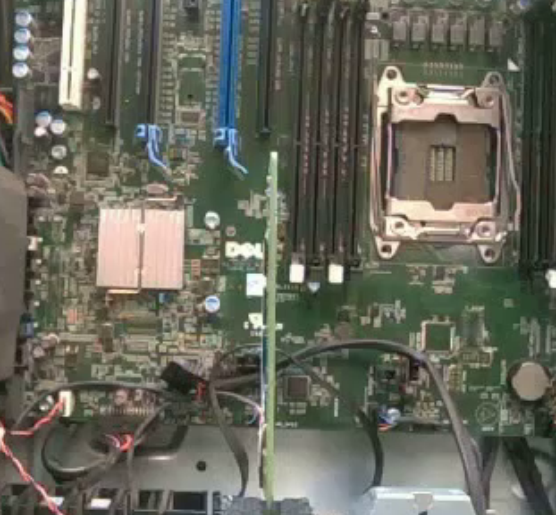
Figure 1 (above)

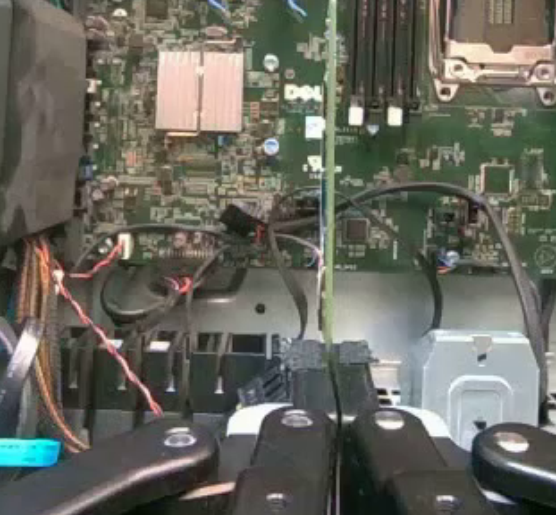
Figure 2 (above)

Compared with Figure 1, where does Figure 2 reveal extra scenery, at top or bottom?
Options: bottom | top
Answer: bottom
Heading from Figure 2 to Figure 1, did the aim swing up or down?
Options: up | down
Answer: up
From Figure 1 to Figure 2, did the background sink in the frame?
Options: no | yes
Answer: no
